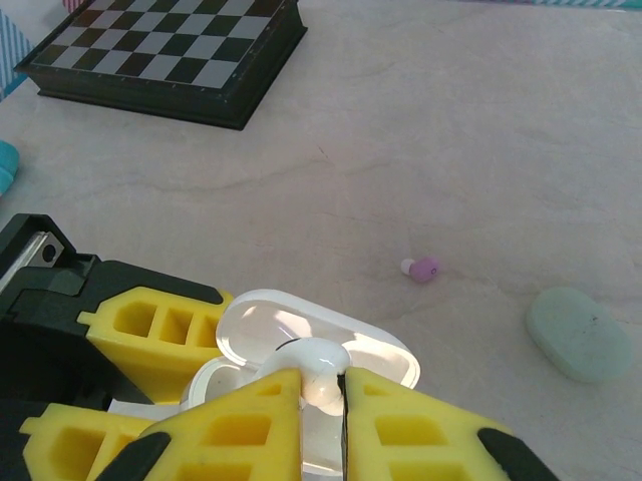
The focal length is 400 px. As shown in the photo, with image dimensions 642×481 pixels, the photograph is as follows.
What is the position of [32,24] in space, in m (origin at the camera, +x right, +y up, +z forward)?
(-0.458, 0.351, 0.631)

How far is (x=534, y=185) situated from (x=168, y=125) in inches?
15.33

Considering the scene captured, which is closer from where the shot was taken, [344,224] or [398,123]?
[344,224]

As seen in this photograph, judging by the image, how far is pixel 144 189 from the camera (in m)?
0.415

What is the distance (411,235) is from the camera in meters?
0.321

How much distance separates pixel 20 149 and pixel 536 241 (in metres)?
0.596

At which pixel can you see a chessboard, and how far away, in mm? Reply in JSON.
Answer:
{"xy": [172, 51], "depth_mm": 462}

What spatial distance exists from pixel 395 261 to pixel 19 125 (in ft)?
1.784

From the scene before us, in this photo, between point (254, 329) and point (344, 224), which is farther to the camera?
point (344, 224)

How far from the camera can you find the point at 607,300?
0.265m

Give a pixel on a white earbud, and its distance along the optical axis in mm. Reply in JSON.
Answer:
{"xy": [323, 359], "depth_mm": 91}

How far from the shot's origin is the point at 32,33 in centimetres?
63.4

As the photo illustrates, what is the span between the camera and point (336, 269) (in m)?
0.320

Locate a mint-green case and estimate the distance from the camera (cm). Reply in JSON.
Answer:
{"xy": [581, 334], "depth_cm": 23.4}

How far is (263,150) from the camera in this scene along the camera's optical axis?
0.406 meters

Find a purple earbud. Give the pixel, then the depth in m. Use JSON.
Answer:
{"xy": [421, 269], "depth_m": 0.292}

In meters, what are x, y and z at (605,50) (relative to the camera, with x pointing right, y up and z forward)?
(0.277, 0.183, 0.374)

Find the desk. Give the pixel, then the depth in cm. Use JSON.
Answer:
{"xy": [482, 131], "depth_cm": 35.8}

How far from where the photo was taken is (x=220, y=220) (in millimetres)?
371

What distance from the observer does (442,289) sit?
29.3 centimetres

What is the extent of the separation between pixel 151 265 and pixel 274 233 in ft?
0.390
